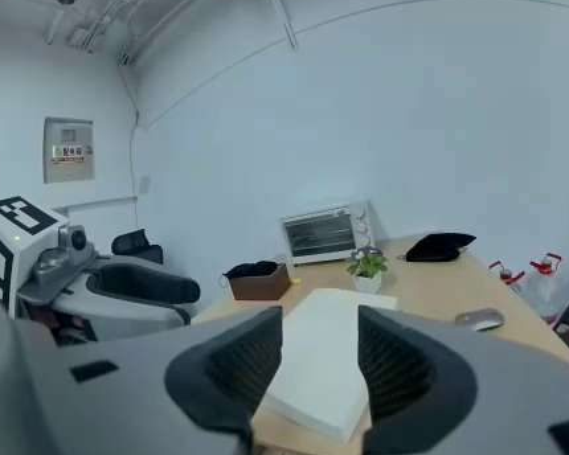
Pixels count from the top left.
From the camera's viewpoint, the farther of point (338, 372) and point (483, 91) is point (483, 91).
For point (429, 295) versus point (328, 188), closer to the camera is point (429, 295).
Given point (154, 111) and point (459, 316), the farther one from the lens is point (154, 111).
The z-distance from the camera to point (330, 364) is 29.5 centimetres.
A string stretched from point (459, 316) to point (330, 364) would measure 28.8 centimetres.
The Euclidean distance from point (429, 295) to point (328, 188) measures 76.5 centimetres.
